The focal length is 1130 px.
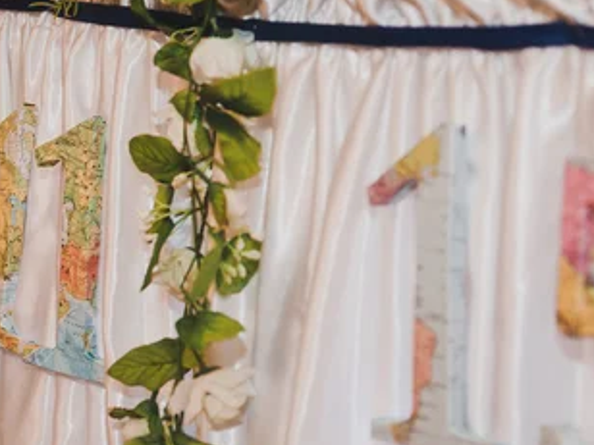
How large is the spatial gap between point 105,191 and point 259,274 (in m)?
0.22

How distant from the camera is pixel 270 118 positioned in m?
1.13

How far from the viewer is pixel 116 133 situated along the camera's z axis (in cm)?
123

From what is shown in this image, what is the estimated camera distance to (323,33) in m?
1.08

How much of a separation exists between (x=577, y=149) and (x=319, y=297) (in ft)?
0.88

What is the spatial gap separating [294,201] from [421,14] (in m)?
0.22

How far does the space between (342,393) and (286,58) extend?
327 millimetres

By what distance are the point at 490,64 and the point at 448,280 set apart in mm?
189

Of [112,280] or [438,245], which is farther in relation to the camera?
[112,280]

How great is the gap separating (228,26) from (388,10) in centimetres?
18

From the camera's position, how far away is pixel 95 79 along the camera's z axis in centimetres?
128

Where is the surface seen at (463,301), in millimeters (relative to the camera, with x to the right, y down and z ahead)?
(142, 68, 985)

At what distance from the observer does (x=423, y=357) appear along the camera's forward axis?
100 centimetres

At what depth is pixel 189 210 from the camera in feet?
3.67

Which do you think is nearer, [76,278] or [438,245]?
[438,245]

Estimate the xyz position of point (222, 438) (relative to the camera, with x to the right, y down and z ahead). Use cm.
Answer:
(-8, 22, 116)

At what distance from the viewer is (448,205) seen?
3.19 ft

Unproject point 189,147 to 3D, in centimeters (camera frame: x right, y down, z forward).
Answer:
(-11, -8, 113)

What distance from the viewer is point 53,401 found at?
1.31 m

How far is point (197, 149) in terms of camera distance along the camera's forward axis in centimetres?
111
